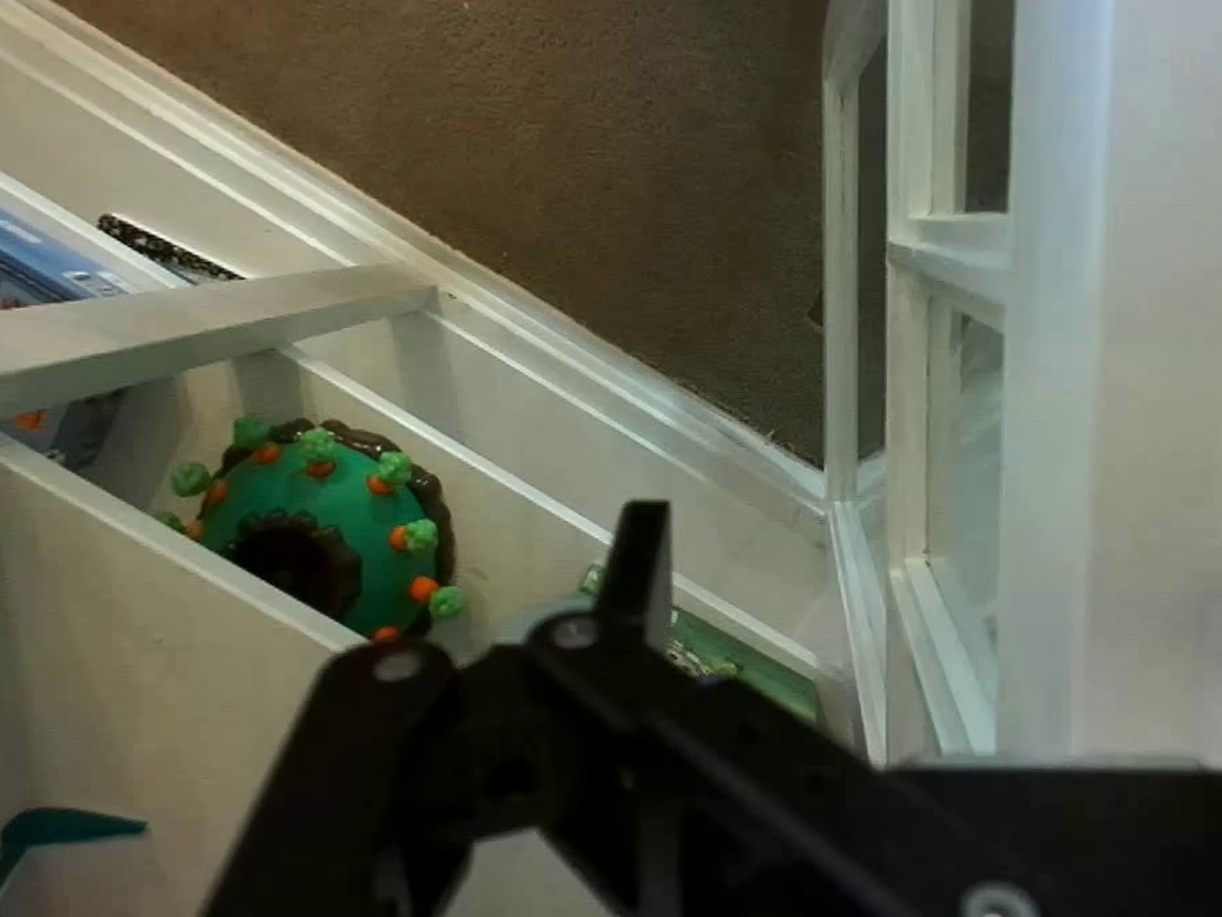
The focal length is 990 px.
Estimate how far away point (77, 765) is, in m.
0.468
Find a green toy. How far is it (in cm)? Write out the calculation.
Location: (322, 507)
Opposite edges: (225, 452), (450, 581)
Apparent span = sqrt((450 - 225)^2 + (581 - 452)^2) = 259 px
Real span: about 18.4 cm
Distance from the camera = focal length * real span / apparent span = 990 * 18.4 / 259 = 70.3 cm
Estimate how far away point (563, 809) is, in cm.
11.6
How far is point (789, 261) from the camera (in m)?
1.102
